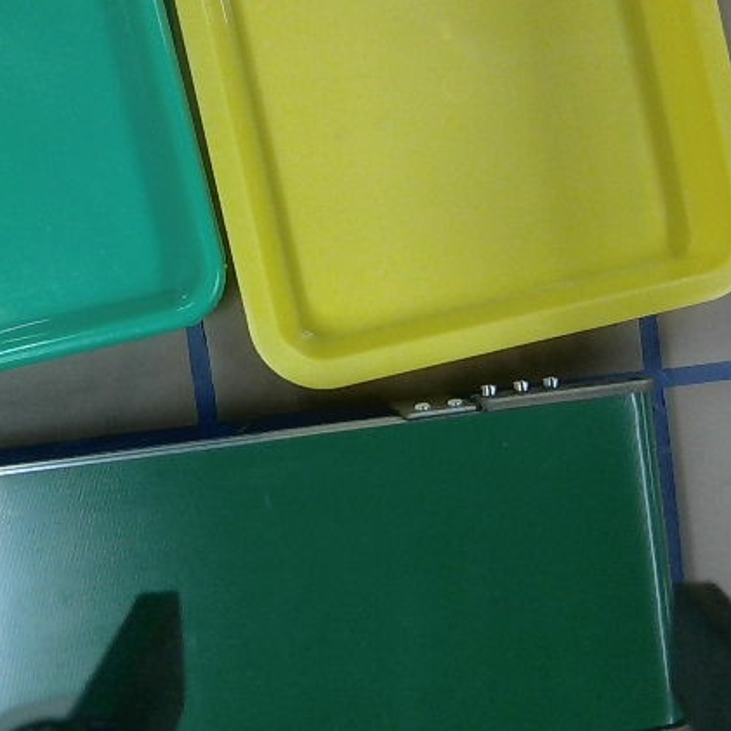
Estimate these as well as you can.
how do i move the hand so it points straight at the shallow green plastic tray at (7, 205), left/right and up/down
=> Left 18.9 centimetres, up 8.5 centimetres
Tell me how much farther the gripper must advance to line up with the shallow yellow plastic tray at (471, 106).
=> Approximately 27.9 centimetres
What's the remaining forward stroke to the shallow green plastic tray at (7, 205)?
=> Approximately 25.3 centimetres
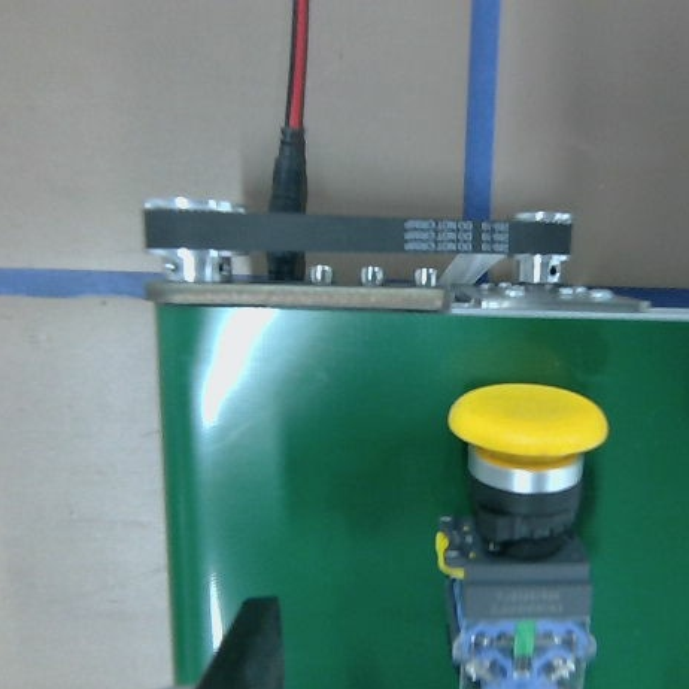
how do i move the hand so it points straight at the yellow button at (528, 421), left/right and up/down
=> Right 1.2 centimetres, up 4.0 centimetres
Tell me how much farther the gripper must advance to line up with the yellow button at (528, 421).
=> Approximately 2.1 centimetres
